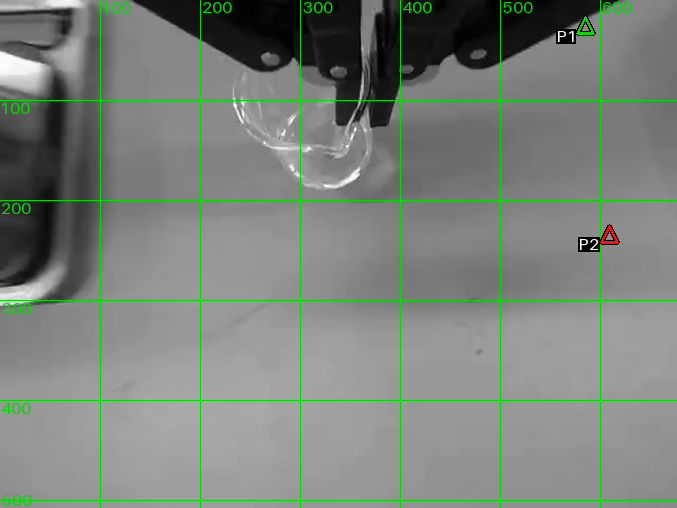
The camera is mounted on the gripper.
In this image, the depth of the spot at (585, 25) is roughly 262 mm.
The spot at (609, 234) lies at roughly 231 mm from the camera.
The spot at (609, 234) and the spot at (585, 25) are 139 mm apart.
